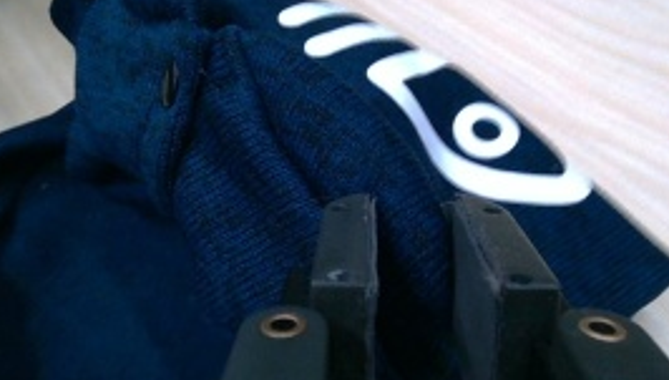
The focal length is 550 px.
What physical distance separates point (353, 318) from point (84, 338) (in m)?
0.139

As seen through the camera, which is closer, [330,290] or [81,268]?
[330,290]

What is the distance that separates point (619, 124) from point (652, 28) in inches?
2.61

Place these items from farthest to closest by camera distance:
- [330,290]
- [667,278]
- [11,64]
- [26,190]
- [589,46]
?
[11,64]
[589,46]
[26,190]
[667,278]
[330,290]

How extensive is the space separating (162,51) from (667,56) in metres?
0.221

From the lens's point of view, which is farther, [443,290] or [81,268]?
[81,268]

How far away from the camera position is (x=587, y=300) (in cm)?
12.9

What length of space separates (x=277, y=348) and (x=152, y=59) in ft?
0.274

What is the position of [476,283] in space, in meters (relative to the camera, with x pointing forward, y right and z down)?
(0.078, 0.021, 0.014)

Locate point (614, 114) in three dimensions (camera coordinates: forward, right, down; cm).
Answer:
(22.0, 11.5, -3.1)

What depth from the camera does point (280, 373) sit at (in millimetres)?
58

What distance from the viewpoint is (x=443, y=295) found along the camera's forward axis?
0.093 m

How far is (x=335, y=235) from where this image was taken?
0.083 metres

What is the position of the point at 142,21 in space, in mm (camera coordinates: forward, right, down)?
(134, -46, -41)

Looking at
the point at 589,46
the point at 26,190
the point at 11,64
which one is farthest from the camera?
the point at 11,64

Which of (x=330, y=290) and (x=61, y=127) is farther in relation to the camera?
(x=61, y=127)

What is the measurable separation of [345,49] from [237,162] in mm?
75

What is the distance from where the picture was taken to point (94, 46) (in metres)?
0.138

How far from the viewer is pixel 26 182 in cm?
21.5

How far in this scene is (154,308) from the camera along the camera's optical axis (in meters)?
0.178

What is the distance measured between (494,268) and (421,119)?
8.3 cm

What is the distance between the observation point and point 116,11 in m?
0.139

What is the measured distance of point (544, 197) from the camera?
5.75 inches
